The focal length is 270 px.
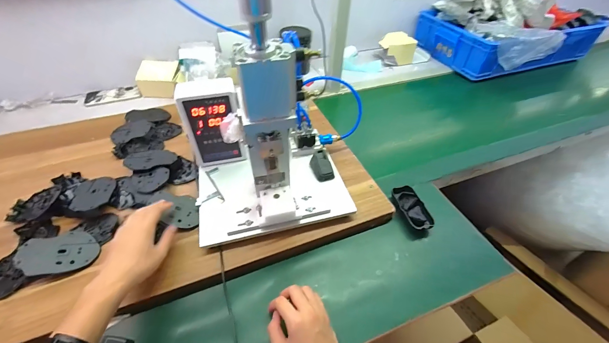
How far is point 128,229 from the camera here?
0.448m

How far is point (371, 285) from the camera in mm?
516

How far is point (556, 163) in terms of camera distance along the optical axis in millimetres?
1028

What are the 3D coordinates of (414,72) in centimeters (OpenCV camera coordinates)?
(44.4, -40.0, 110.6)

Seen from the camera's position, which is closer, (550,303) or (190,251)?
(190,251)

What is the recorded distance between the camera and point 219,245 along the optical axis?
51.0 cm

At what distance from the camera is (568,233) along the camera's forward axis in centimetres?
94.2

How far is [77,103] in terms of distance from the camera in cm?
91.2

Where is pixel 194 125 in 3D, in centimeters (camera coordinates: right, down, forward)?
(-22.4, -9.3, 55.4)

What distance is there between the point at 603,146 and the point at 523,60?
41.7 cm

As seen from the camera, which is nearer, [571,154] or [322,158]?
[322,158]

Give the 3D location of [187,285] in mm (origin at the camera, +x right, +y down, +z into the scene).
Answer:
(-201, 197, 471)

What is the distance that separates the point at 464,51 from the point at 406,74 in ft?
0.704

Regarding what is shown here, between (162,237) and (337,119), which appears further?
(337,119)

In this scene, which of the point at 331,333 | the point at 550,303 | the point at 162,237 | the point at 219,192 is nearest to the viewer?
the point at 331,333

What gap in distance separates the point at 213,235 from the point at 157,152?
0.975 feet

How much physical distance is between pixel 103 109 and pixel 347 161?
854 mm

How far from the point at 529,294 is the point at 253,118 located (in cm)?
115.3

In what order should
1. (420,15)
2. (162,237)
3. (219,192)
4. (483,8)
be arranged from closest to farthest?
(162,237), (219,192), (483,8), (420,15)

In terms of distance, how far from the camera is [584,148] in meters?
0.977

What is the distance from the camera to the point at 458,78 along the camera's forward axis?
1.099 meters

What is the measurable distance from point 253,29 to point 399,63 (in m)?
0.978

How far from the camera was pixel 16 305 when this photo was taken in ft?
1.455
